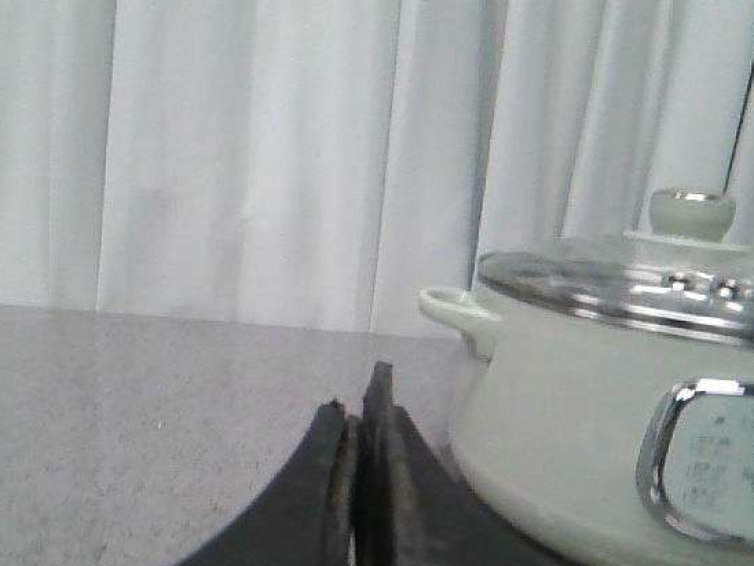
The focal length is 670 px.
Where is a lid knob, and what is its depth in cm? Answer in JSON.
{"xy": [699, 214], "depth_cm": 38.6}
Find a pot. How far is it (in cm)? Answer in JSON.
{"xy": [629, 420], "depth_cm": 31.4}
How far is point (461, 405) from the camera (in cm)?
40.9
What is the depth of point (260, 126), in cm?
75.7
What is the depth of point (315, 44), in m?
0.741
